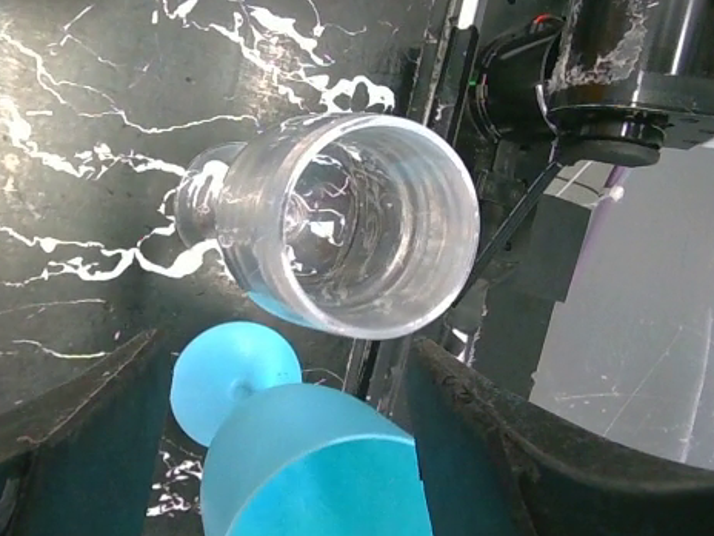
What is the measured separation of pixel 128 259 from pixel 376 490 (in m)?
0.167

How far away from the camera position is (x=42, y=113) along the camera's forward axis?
275mm

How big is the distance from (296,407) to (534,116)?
20.9 centimetres

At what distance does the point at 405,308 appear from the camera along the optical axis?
0.561 ft

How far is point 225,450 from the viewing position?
20.2 centimetres

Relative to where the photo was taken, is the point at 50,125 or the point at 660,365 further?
the point at 660,365

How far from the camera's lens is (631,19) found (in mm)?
246

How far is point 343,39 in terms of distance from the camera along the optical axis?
331 mm

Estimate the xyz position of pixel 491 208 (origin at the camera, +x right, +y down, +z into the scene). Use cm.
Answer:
(8.0, -3.6, 37.3)

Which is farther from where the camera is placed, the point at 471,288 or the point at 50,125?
the point at 471,288

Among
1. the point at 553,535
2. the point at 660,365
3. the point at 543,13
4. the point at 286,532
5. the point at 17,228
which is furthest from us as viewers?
the point at 660,365

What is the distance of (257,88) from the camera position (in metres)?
0.316

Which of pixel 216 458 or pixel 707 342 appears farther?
pixel 707 342

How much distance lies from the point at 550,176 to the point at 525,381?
0.154 m

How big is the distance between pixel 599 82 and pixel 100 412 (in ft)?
0.760

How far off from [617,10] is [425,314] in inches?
6.47

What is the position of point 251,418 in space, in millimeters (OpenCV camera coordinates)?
(-37, 53, 210)

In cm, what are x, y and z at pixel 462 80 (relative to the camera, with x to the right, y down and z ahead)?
(6.1, -10.9, 36.0)

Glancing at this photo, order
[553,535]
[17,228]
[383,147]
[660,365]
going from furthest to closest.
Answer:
[660,365] → [17,228] → [383,147] → [553,535]

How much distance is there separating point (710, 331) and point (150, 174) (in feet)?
1.378

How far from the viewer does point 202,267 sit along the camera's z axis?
316mm

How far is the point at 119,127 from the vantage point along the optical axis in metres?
0.290

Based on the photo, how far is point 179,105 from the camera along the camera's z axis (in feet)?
0.986
